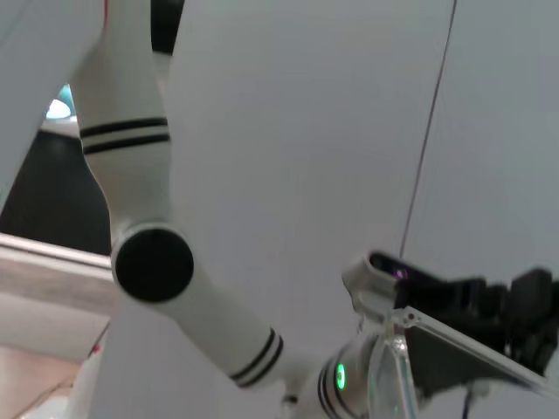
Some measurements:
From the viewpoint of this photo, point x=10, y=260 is 3.270 m away.
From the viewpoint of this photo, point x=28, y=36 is 0.246 m away.
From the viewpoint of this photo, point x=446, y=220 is 0.673 m away.
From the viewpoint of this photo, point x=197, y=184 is 0.645 m away.
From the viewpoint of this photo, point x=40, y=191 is 3.683 m away.
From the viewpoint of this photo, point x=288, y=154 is 0.658 m away.
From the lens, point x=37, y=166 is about 3.692 m away.
